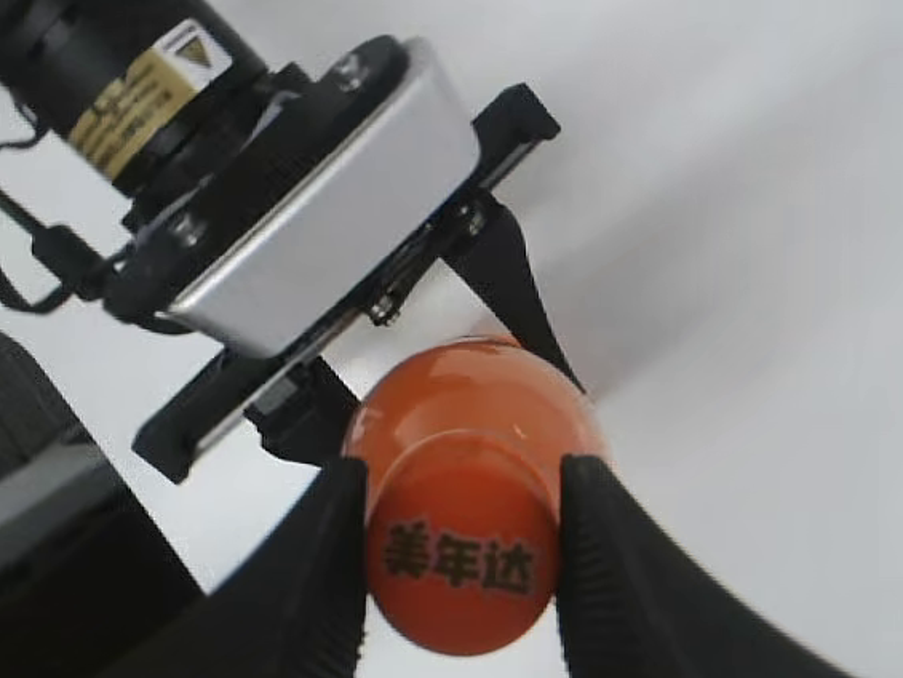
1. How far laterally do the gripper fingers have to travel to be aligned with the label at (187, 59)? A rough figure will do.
3 inches left.
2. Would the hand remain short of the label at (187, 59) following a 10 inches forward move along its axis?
No.
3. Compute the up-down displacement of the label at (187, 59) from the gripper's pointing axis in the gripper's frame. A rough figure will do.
2 inches up.
